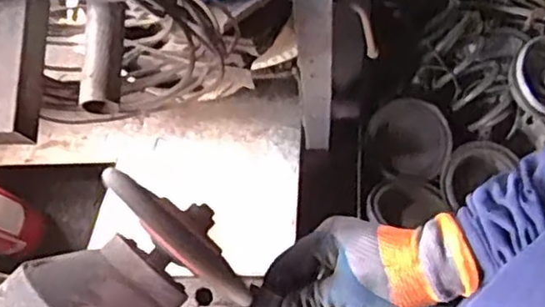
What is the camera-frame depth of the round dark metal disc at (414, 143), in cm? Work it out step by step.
Edges: (366, 140), (452, 140)
Physical size across the view ≈ 19.3 cm
Size in pixels = 452 − 366 = 86 px
Focal length ≈ 660 px
Depth = focal length × physical size ÷ size in pixels = 660 × 19.3 ÷ 86 = 148.1 cm
